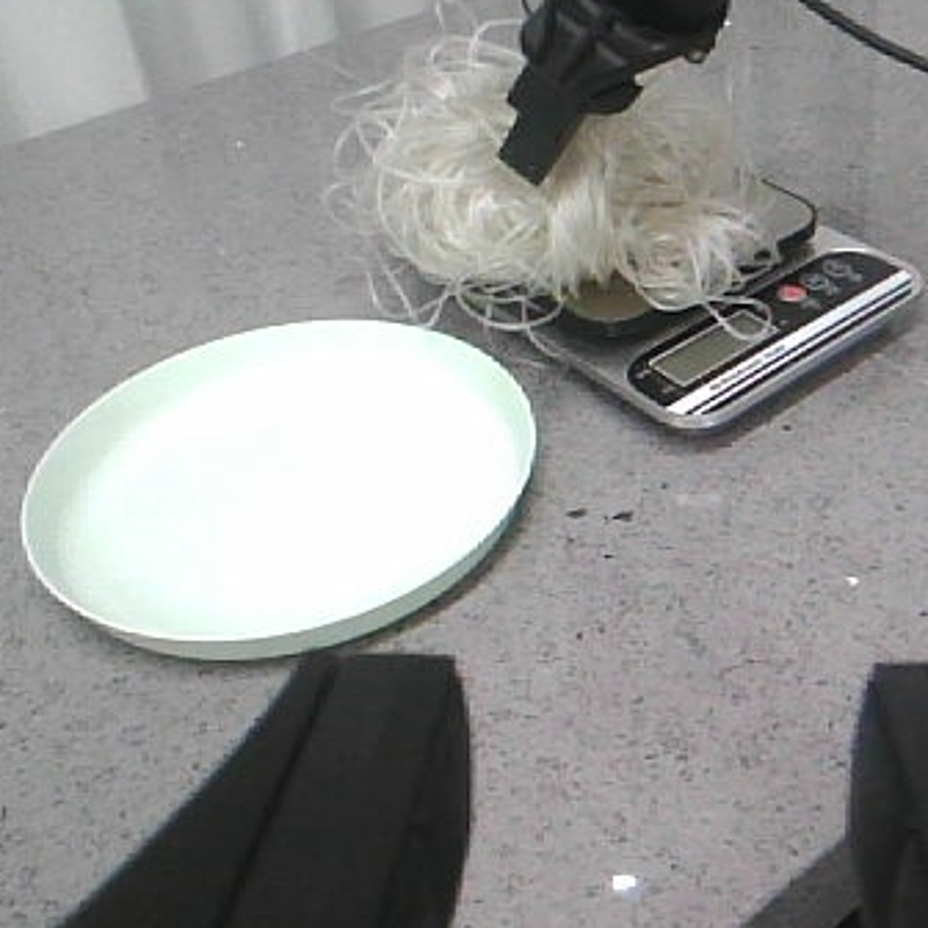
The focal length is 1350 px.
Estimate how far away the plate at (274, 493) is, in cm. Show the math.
Physical size ≈ 17.8 cm
Edges: (29, 553), (532, 427)
Size in the image = √((532 − 29)² + (553 − 427)²) = 519 px
Distance from the camera = focal length × physical size / size in the image = 1350 × 17.8 / 519 = 46.3 cm
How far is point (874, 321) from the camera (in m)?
0.56
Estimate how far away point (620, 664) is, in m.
0.44
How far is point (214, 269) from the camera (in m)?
0.66
